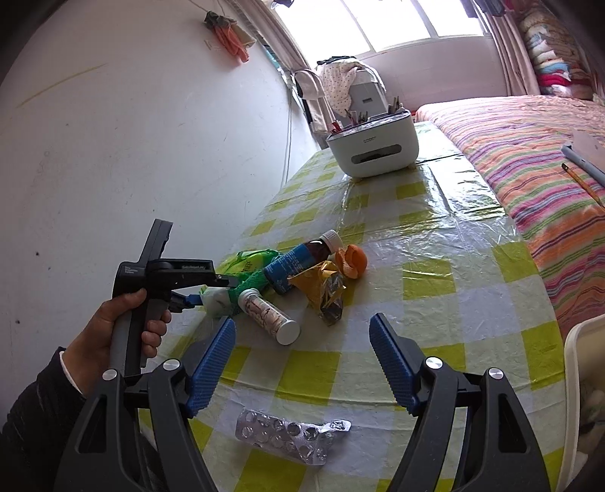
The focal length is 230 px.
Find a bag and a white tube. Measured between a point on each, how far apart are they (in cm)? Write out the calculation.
Bag: at (250, 261), depth ≈ 37.0 cm
White tube: at (270, 316), depth ≈ 24.4 cm
Offset in the image plane ≈ 7.6 cm
Depth offset = 37.0 − 24.4 = 12.6 cm
Total distance = √(offset in the image plane² + depth offset²) = √(7.6² + 12.6²) = 14.7 cm
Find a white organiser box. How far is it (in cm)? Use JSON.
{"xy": [374, 151], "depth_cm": 43.4}
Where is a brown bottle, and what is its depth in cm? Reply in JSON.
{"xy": [299, 257], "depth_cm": 29.7}
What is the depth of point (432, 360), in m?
0.071
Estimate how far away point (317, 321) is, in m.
0.250
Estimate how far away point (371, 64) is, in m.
1.762
